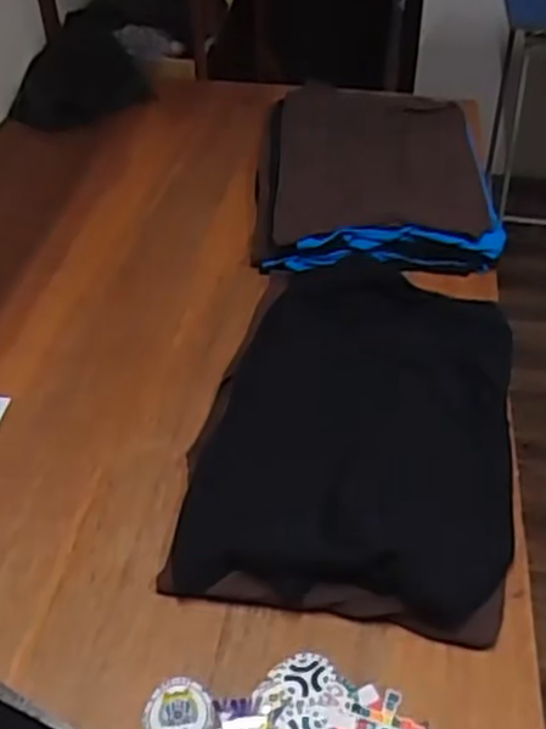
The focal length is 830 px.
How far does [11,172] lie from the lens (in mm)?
1296

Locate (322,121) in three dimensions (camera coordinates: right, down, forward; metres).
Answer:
(0.097, -0.467, 1.591)

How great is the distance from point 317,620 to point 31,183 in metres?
0.834

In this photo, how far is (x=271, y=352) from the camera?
42.62 inches

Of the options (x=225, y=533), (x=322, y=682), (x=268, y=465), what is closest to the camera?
(x=322, y=682)

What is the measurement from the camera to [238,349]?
1.112m

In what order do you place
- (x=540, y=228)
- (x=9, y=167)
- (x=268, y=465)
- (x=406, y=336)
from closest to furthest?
(x=268, y=465) → (x=406, y=336) → (x=9, y=167) → (x=540, y=228)

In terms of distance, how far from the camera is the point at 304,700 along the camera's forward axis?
29.16 inches

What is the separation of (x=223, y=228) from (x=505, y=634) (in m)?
0.787

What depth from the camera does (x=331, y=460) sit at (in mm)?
960

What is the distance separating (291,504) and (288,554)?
0.095m

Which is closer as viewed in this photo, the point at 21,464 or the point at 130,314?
the point at 21,464

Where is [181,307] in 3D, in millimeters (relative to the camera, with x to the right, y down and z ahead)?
(-128, -80, 1177)

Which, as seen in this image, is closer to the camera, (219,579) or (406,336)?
(219,579)

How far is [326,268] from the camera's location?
1.192 meters

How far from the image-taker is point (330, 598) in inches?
31.49

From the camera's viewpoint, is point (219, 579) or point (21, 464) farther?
point (21, 464)

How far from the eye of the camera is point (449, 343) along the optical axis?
43.39 inches

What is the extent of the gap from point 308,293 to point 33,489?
0.459 meters

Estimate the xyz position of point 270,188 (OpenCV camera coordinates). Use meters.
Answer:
(-0.003, -0.308, 1.451)

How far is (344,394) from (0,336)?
448mm

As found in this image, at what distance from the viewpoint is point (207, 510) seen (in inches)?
34.53

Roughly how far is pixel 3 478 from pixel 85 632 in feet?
0.759
